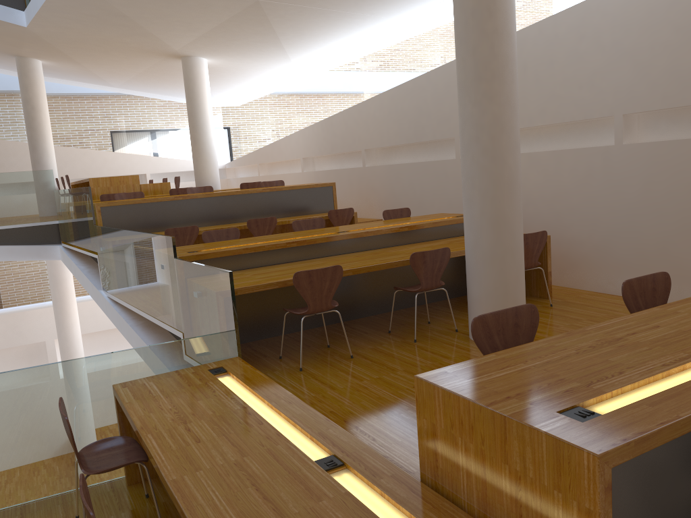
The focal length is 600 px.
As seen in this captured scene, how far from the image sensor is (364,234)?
5462 mm

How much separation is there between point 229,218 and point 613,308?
15.5 ft

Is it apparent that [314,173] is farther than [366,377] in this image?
Yes

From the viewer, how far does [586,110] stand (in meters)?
5.59

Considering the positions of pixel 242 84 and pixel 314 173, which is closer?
pixel 314 173

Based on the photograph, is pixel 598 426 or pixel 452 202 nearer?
pixel 598 426

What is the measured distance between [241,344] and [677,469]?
372cm

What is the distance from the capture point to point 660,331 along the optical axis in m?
2.38

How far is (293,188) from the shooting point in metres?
8.16

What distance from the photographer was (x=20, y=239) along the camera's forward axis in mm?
9087

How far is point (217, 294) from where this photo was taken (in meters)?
3.96

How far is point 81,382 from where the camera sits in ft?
11.3

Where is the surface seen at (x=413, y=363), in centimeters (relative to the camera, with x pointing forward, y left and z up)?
(411, -47, -72)

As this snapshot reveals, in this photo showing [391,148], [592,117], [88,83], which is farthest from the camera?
[88,83]

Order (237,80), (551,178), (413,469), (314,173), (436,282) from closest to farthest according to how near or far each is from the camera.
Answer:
1. (413,469)
2. (436,282)
3. (551,178)
4. (314,173)
5. (237,80)

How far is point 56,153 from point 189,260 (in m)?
9.96

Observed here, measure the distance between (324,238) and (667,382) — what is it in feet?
11.8

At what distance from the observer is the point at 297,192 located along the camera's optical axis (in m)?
8.20

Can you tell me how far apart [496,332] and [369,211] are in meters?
6.72

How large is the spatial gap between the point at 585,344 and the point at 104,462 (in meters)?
2.33

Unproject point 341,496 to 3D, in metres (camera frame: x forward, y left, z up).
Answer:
(2.06, 0.02, -0.82)

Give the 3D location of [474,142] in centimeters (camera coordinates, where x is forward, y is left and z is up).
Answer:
(422, -91, 82)

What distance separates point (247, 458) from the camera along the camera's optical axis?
2.40 m
